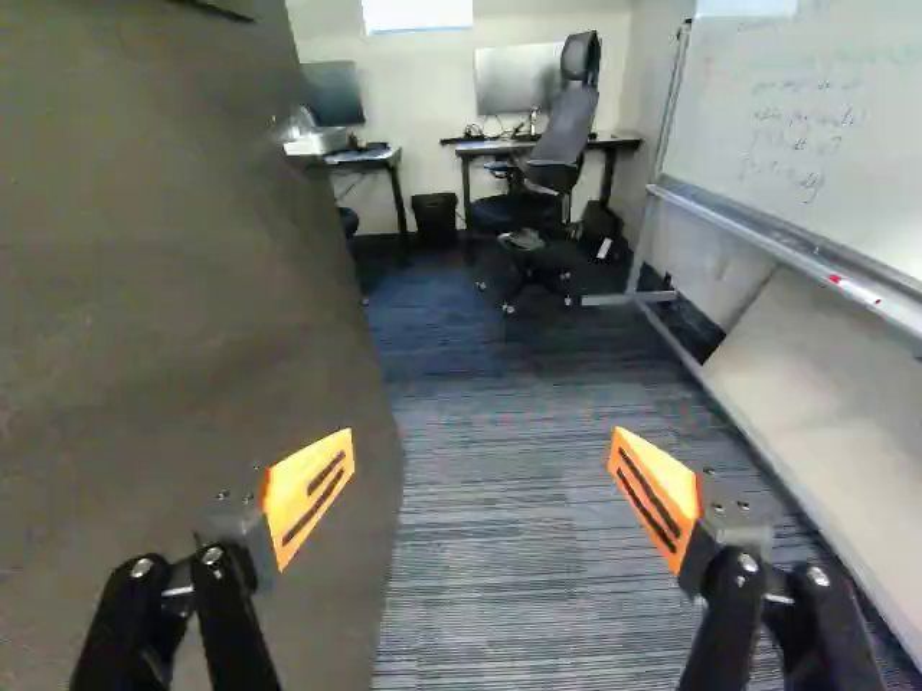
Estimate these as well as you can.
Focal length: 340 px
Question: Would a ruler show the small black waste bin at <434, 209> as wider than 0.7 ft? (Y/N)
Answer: Y

